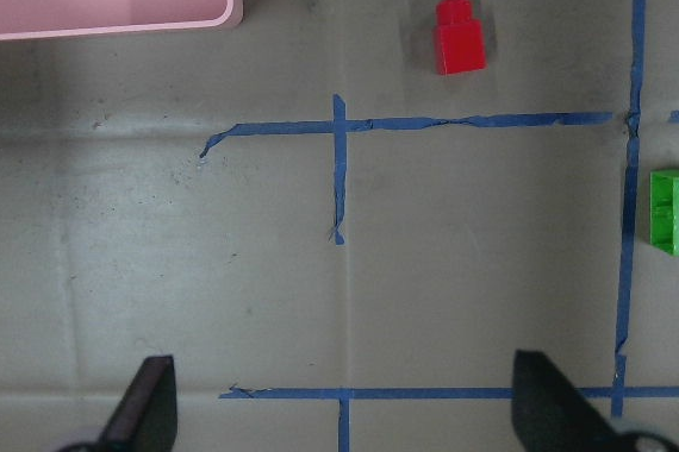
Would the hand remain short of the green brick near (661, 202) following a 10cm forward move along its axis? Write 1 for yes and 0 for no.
1
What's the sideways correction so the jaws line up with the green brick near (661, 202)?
28.2cm right
